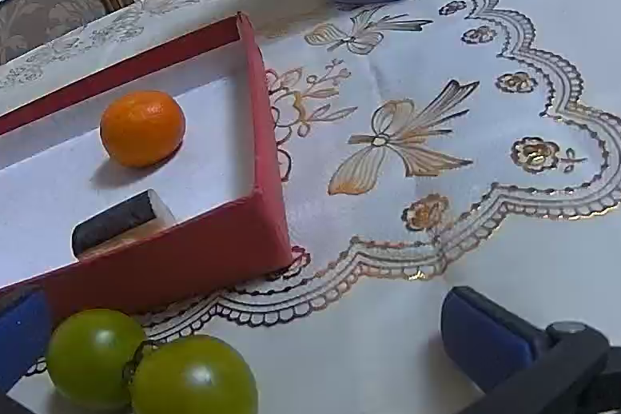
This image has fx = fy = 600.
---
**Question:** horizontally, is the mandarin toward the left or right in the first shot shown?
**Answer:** left

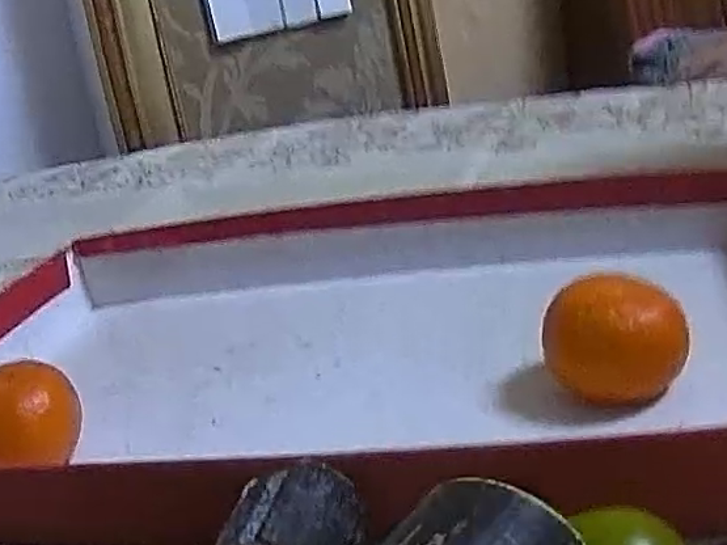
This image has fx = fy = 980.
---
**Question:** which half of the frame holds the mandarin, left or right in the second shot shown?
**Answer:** right

